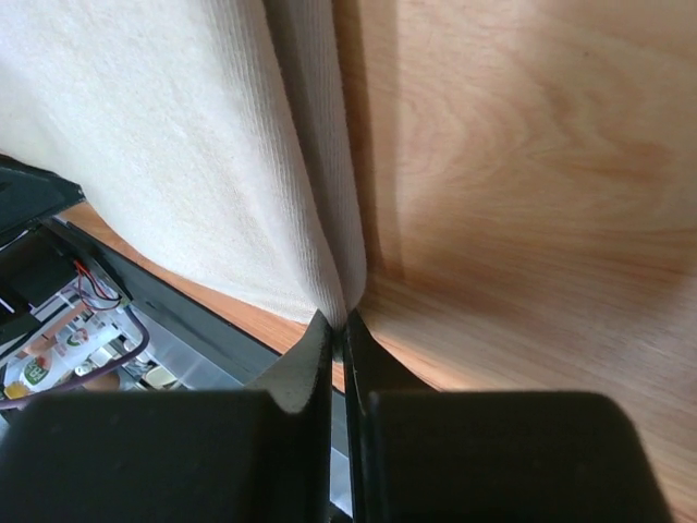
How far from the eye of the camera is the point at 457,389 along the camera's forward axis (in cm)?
13.9

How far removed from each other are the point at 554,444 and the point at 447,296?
0.251ft

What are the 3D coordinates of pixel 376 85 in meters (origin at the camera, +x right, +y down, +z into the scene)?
(0.006, -0.031, 0.075)

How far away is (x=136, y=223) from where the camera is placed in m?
0.21

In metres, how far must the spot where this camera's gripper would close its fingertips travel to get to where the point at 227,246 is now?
0.05

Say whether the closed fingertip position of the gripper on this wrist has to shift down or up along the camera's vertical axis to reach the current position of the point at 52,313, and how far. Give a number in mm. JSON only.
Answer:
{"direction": "down", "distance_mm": 76}

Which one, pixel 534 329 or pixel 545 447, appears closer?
pixel 545 447

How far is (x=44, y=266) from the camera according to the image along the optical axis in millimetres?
403

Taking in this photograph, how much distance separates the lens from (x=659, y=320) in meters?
0.07

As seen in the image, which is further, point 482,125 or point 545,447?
point 482,125

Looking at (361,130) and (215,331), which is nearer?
(361,130)

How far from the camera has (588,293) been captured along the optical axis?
0.08 m

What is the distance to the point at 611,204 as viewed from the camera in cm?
6.4

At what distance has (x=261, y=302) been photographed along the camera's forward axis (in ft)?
0.58

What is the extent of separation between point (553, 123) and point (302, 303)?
111mm

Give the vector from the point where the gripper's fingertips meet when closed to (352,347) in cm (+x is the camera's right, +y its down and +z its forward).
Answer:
(0.3, 0.2, -4.3)

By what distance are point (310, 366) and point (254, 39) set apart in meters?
0.07

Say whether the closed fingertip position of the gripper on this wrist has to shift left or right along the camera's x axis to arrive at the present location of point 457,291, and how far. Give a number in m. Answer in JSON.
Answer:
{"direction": "right", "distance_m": 0.029}

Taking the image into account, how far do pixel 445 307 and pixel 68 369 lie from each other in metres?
0.95

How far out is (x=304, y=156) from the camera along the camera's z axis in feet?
0.30

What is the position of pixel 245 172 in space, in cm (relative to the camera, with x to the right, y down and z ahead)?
(-2.4, -2.1, 10.4)

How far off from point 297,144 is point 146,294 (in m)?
0.34

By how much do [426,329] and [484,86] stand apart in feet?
0.25

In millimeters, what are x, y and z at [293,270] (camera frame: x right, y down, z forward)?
(-15, 3, 126)

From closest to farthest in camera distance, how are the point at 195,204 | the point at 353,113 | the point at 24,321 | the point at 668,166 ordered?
the point at 668,166, the point at 353,113, the point at 195,204, the point at 24,321

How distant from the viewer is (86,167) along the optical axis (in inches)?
7.72

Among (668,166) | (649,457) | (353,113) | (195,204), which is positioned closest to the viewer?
(649,457)
